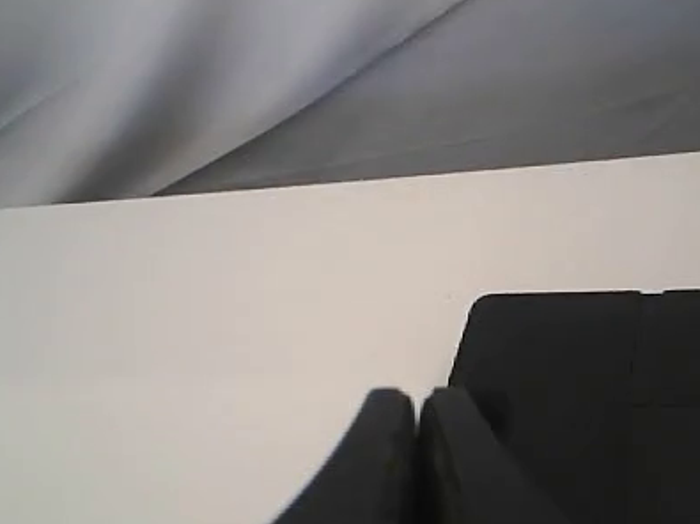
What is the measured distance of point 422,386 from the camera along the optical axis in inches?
22.09

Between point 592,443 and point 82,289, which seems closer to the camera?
point 592,443

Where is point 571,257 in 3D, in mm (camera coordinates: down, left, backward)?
(-3, -155, -604)

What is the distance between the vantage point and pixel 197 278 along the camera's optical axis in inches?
29.03

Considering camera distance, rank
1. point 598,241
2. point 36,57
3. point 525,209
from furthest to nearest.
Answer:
point 36,57, point 525,209, point 598,241

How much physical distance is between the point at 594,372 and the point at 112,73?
755 millimetres

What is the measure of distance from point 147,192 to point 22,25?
0.257 metres

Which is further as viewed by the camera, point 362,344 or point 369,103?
point 369,103

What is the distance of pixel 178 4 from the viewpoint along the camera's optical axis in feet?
3.110

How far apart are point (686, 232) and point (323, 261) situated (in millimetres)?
276

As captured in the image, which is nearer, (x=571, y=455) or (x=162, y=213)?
(x=571, y=455)

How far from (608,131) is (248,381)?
53.6cm

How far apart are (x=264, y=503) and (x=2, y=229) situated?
1.704ft

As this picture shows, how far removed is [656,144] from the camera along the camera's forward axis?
946 mm

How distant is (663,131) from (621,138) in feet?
0.149

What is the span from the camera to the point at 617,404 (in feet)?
1.420

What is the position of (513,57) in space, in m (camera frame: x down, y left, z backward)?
(-0.216, -0.172, -0.913)

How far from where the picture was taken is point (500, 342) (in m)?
0.490

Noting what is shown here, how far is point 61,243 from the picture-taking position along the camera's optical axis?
2.814 ft

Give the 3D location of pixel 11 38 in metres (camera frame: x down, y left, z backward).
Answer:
(-0.255, 0.383, -1.023)

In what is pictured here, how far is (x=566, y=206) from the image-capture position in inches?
25.48

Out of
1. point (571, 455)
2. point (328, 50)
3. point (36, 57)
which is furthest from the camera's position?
point (36, 57)

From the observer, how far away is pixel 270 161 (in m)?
1.097
